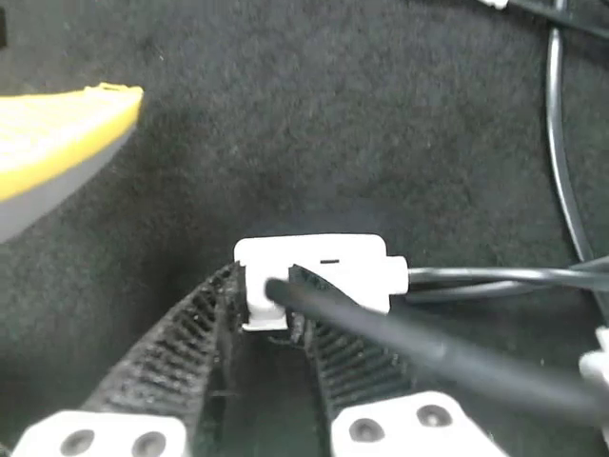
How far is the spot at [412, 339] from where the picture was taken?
approximately 0.094 m

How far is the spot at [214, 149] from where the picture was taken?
approximately 0.161 m

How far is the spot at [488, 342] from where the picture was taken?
approximately 0.149 m

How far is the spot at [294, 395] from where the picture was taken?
approximately 0.152 m

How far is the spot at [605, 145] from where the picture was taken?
approximately 0.151 m

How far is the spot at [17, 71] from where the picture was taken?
approximately 0.169 m

